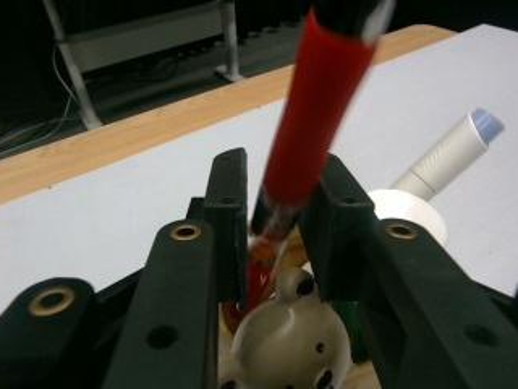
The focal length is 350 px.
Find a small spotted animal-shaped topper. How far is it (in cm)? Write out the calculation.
Position in the image: (287, 333)
Edge pixels: (238, 327), (345, 327)
Size in the image = 345 - 238 = 107 px
Real size ≈ 2.3 cm
Depth = focal length × real size / size in the image = 350 × 2.3 / 107 = 7.5 cm
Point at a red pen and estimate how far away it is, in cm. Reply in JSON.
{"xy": [311, 104], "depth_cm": 6.0}
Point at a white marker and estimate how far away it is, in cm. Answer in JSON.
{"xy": [449, 149], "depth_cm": 11.1}
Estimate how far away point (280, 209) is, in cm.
8.5
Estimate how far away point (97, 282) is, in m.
0.210
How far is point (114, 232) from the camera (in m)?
0.239
